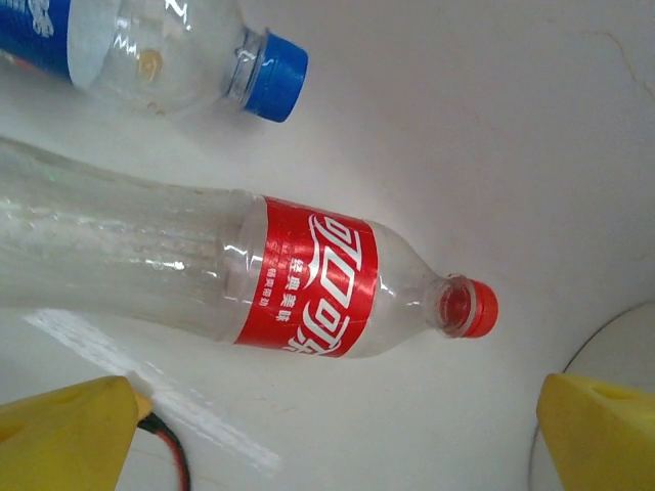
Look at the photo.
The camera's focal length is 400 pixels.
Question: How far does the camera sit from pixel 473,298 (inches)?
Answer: 7.6 inches.

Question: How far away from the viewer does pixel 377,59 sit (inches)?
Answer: 7.9 inches.

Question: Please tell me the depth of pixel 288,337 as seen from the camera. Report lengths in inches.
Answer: 6.0 inches.

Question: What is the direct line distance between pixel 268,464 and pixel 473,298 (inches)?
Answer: 5.4 inches.

